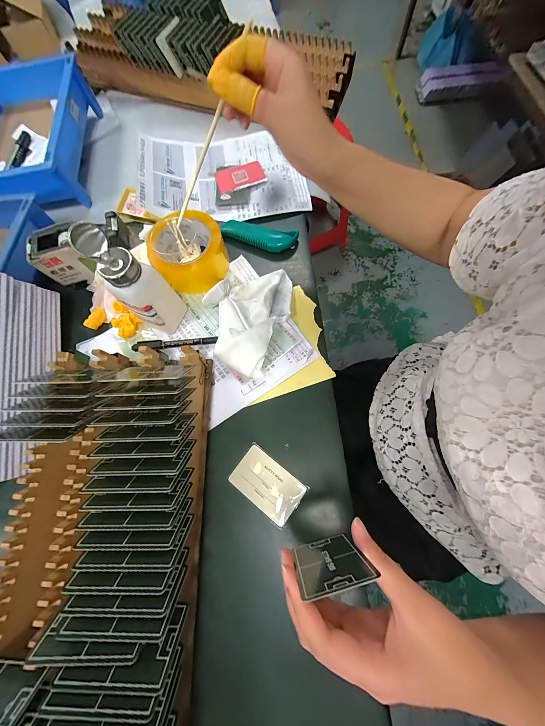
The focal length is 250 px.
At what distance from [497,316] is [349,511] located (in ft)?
0.824

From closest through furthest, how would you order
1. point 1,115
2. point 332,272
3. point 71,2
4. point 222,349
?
point 222,349 < point 1,115 < point 71,2 < point 332,272

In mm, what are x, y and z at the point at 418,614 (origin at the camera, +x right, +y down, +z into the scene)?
(100, 173, 170)

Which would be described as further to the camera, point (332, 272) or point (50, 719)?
point (332, 272)

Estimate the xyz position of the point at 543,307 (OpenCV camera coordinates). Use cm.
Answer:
(18.9, -3.9, 17.4)

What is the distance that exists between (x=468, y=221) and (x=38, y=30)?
100.9cm

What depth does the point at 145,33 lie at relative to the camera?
17.60 inches

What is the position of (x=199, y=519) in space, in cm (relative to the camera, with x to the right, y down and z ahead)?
(-8.3, 17.7, 28.1)

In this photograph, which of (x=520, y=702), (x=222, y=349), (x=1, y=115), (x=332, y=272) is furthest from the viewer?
(x=332, y=272)

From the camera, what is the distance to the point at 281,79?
22.2 cm

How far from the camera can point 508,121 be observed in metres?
1.137

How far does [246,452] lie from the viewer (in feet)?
1.050

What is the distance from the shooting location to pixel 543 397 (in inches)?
7.43

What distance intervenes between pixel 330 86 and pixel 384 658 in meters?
0.758

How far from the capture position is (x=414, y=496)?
36.0 centimetres

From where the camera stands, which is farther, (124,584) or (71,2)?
(71,2)

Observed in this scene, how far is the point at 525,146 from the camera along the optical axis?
1080mm

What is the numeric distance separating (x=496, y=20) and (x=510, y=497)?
1625 mm

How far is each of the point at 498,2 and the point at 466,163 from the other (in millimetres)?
535

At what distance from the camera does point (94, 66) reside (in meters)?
0.510

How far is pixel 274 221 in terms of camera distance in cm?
42.0

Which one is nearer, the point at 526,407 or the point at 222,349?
the point at 526,407

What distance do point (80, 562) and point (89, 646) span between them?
56 mm
